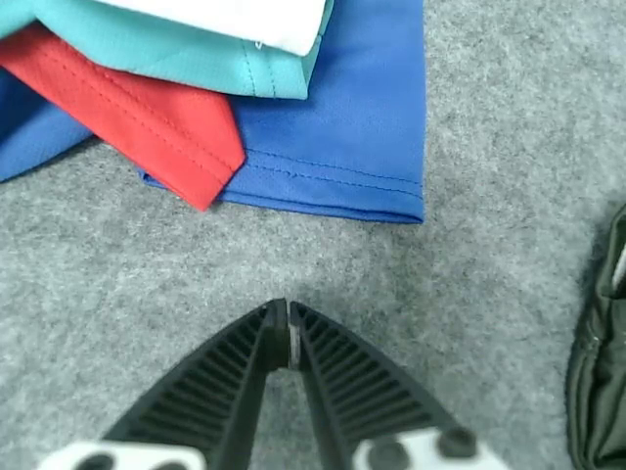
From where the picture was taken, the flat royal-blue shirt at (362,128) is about 17.4 centimeters away.
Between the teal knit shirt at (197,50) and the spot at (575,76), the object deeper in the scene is the spot at (575,76).
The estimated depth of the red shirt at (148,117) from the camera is 14.0 centimeters.
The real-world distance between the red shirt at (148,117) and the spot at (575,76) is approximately 19.5 centimeters.
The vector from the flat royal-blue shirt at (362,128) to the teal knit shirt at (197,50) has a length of 7.1 centimeters.
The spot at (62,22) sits 11.4 centimeters from the camera.
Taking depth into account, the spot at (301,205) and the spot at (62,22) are 8.9 centimeters apart.
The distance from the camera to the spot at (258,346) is 10.5 centimeters.
